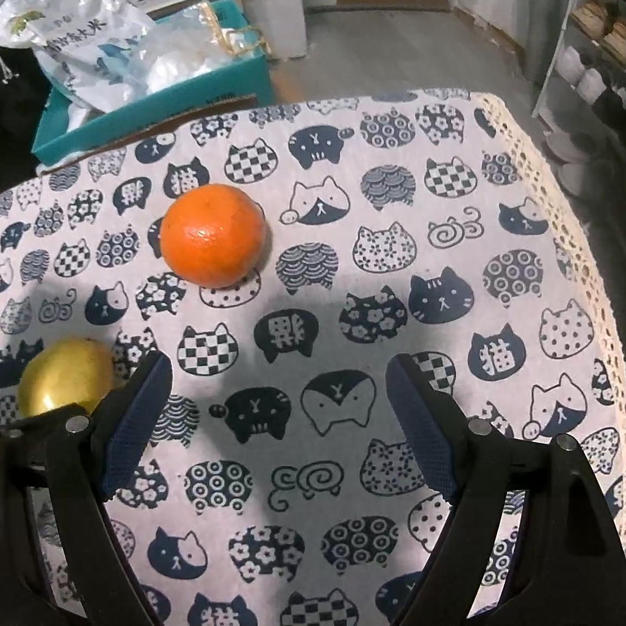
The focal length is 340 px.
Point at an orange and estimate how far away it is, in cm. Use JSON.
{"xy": [214, 230], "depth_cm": 18.1}
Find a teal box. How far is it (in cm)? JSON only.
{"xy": [248, 77], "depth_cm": 37.5}
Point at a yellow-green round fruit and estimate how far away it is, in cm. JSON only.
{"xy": [75, 369], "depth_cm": 15.7}
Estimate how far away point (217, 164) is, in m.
0.249
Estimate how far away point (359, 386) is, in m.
0.179
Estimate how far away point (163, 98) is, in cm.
36.3
